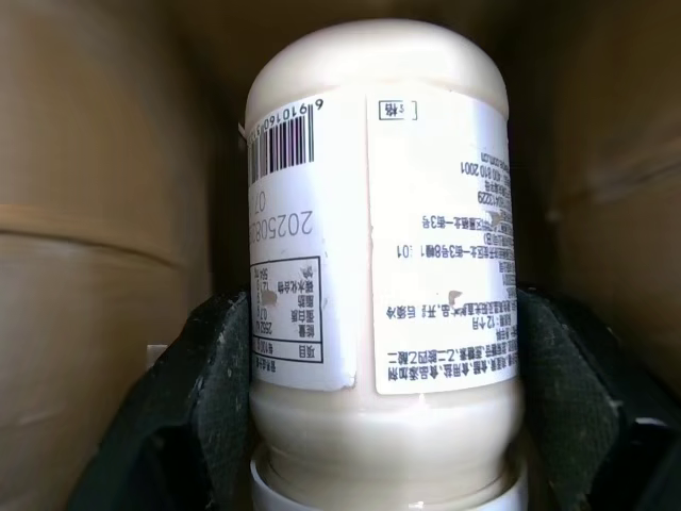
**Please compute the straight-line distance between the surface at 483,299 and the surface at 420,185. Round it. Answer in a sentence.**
The 3D distance between the surface at 483,299 and the surface at 420,185 comes to 2 cm.

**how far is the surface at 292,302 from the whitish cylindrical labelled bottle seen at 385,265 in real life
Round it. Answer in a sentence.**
As the crow flies, the whitish cylindrical labelled bottle seen at 385,265 to the surface at 292,302 is 2 cm.

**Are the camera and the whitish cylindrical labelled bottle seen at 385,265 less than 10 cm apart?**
yes

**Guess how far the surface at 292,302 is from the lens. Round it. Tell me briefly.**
The depth of the surface at 292,302 is 7 cm.

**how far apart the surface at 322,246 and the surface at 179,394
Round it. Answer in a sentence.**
From the surface at 322,246 to the surface at 179,394 it is 3 cm.

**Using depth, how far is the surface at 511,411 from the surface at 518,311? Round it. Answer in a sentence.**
The straight-line distance between the surface at 511,411 and the surface at 518,311 is 2 cm.

